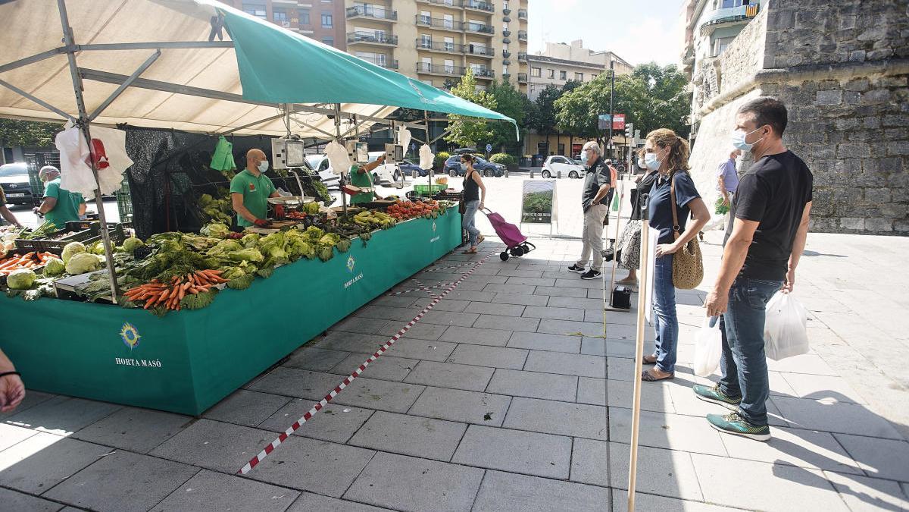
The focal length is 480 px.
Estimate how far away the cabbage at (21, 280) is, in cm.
399.4
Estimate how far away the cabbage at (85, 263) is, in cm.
452.3
